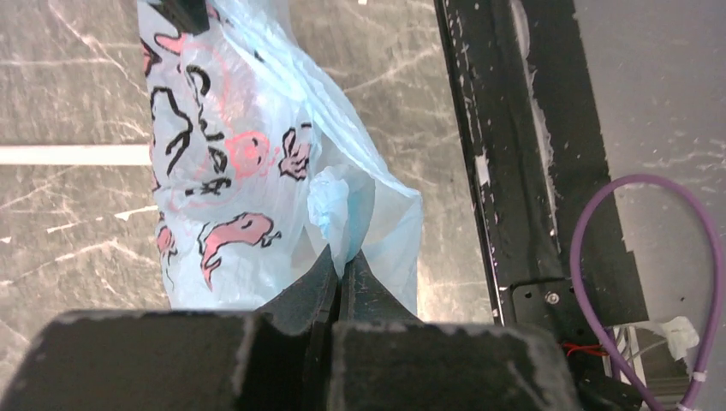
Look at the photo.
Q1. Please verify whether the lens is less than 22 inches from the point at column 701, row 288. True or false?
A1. True.

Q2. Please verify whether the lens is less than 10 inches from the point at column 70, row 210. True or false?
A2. False.

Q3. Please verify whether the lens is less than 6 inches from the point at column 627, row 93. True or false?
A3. False.

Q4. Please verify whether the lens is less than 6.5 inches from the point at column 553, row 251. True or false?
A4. False.

